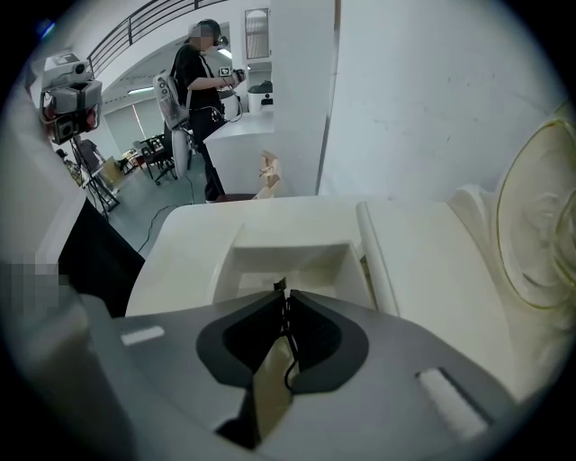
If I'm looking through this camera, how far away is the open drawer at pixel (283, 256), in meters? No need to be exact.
0.13 meters
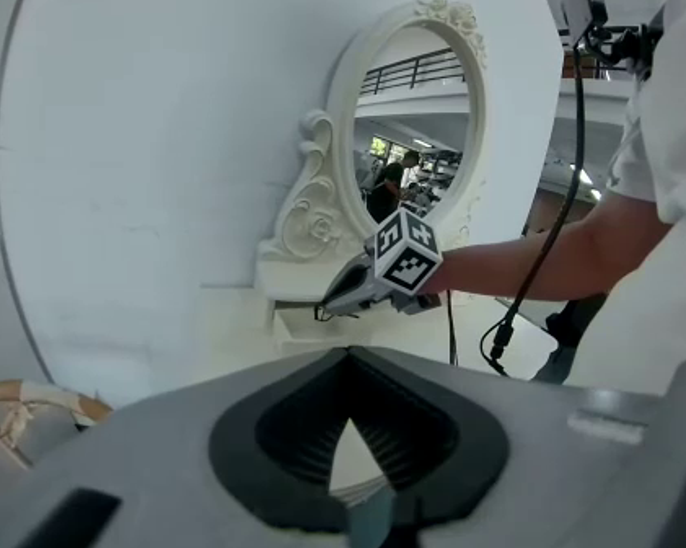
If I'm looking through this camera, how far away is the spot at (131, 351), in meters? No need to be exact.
0.56 meters
